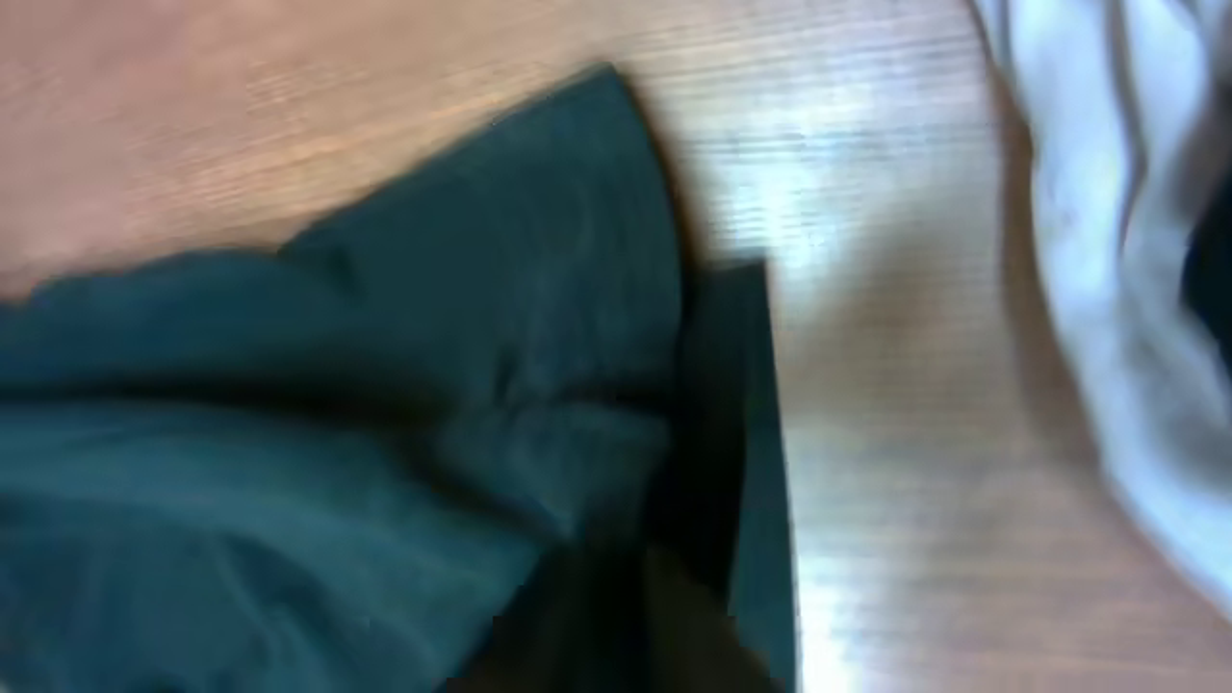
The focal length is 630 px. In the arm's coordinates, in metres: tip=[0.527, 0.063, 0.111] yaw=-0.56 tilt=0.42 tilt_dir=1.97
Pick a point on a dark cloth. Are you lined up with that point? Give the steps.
Dark cloth: pixel (360, 459)
Spot straight below the gripper: (732, 390)
Offset right in the image ≈ -0.145 m
Offset up in the image ≈ -0.041 m
Image right, in the arm's axes = (cos(yaw), sin(yaw)) = (cos(-0.56), sin(-0.56)) = (0.847, -0.531)
Image up, in the arm's axes = (-sin(yaw), cos(yaw)) = (0.531, 0.847)
Move = offset right × image right + offset up × image up = -0.145 × (0.847, -0.531) + (-0.041) × (0.531, 0.847) = (-0.145, 0.042) m
Goal = tip + move = (0.527, 0.063) + (-0.145, 0.042) = (0.382, 0.105) m
Distance to move = √((-0.145)² + 0.042²) = 0.151 m
Lined up (within 0.02 m)? 0.151 ≥ 0.02, so no
